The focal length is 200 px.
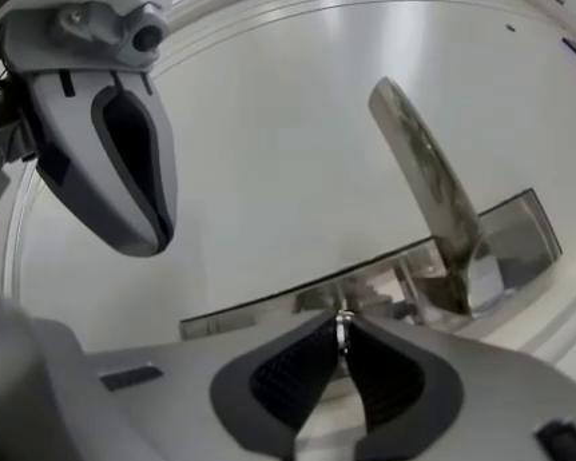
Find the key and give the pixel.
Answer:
[344, 332]

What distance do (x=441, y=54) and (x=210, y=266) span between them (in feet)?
1.195

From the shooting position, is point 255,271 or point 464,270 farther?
point 255,271

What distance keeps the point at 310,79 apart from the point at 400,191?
0.167 metres

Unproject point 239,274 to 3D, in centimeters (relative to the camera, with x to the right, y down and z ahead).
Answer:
(-3.9, 3.5, 16.4)

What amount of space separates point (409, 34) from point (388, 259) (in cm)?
32.3

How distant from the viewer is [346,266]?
139mm

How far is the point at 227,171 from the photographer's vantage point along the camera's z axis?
19.2 centimetres

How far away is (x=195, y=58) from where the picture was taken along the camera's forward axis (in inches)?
11.42

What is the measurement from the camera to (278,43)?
234 mm

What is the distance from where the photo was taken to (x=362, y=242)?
14.0cm

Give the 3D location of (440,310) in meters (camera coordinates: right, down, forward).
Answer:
(0.091, 0.053, 0.098)

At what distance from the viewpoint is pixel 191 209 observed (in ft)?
0.639

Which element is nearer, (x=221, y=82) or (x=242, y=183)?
(x=242, y=183)

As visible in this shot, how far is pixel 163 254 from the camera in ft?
0.635

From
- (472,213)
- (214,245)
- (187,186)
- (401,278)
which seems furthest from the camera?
(187,186)

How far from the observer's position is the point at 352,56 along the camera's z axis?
0.616 feet

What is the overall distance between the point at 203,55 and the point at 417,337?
1.515 feet
